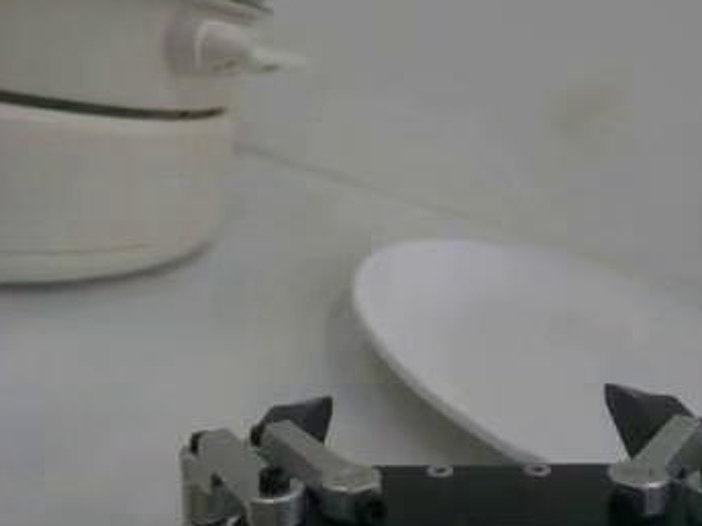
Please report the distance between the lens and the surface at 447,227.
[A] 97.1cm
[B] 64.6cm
B

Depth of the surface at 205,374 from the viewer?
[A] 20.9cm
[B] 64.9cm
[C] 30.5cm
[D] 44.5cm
C

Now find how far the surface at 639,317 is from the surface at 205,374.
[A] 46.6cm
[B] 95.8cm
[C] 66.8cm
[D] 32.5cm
D

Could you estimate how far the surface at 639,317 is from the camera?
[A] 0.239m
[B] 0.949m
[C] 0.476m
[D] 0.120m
C

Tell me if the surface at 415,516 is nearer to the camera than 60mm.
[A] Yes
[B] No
B

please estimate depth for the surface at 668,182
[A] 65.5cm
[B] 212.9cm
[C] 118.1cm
A

